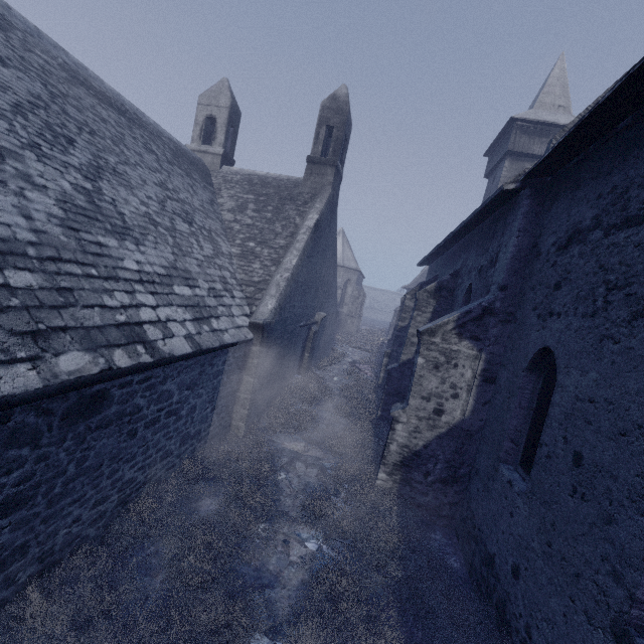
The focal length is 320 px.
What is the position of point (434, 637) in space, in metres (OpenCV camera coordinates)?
(1.49, 4.19, 4.28)

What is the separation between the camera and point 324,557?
5.10 m

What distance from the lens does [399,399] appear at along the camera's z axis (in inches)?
438

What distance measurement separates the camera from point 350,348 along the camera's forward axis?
89.1ft

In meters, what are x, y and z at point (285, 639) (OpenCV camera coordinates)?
(-0.45, 3.91, 3.97)

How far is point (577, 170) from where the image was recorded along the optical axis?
5.19m

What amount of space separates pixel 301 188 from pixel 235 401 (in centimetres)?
948

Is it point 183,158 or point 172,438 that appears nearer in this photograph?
point 172,438

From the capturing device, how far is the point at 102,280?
15.2 feet

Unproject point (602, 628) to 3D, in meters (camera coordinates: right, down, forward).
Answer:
(2.50, 2.74, 2.88)

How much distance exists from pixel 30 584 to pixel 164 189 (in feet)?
27.4

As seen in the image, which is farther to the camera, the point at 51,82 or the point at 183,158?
the point at 183,158

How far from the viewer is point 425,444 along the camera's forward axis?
6867 millimetres

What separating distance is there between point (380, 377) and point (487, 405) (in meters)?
9.01

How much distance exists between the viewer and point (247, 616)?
12.9 feet

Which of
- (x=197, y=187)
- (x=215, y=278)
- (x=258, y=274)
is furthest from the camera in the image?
(x=197, y=187)

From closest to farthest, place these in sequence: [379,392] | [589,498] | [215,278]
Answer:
[589,498]
[215,278]
[379,392]

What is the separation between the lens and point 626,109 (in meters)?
3.99

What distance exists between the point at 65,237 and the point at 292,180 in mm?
11338

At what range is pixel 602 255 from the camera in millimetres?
4074

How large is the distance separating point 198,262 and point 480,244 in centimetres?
737

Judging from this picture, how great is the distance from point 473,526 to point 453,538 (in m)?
0.89

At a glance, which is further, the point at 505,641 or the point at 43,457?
the point at 505,641
